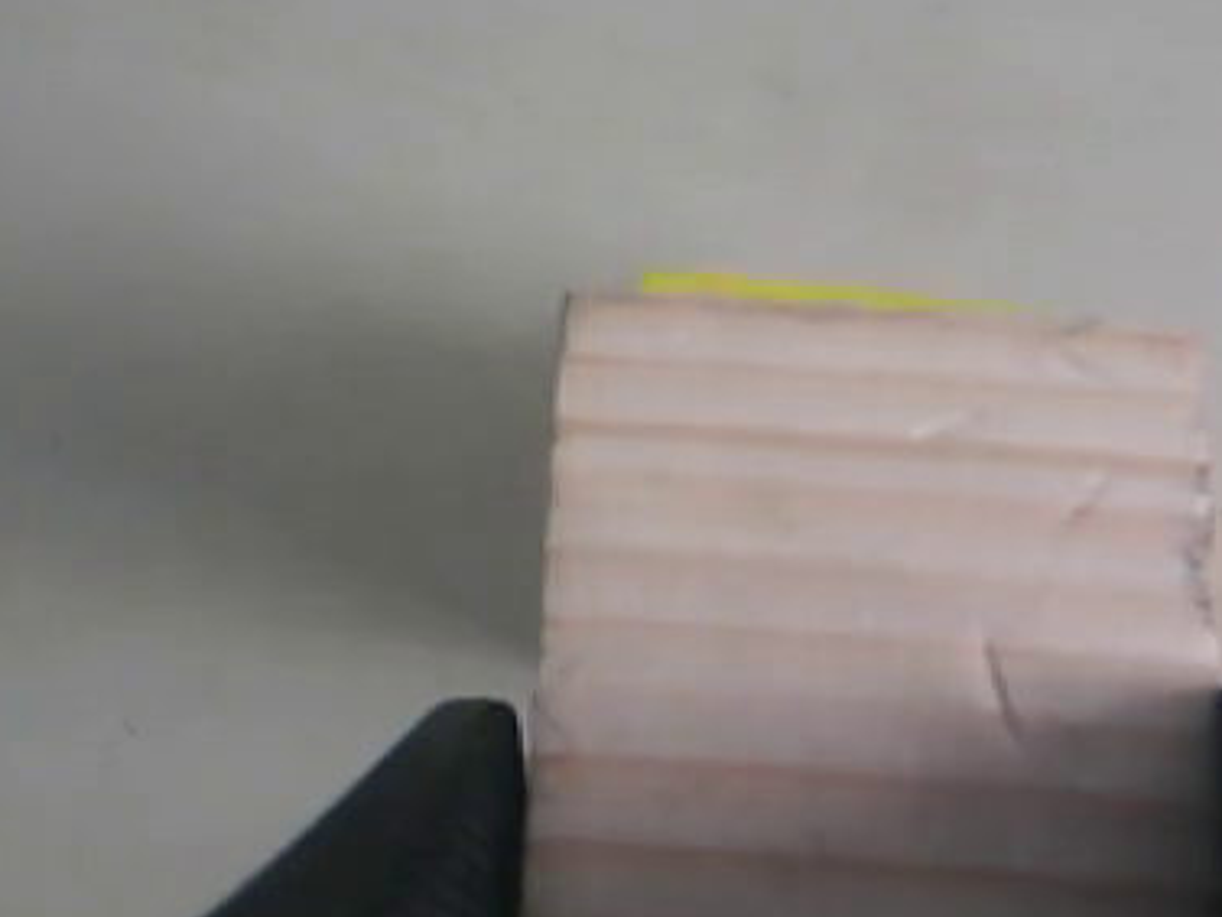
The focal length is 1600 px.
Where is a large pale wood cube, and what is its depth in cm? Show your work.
Position in the image: (885, 655)
Opposite edges: (549, 637), (1221, 649)
Apparent size = √((1221 - 549)² + (649 - 637)²) = 672 px
Actual size ≈ 4.6 cm
Distance = focal length · actual size / apparent size = 1600 · 4.6 / 672 = 11.0 cm
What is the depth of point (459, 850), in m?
0.098
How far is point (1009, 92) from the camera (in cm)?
37.2
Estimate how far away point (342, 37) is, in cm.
39.2
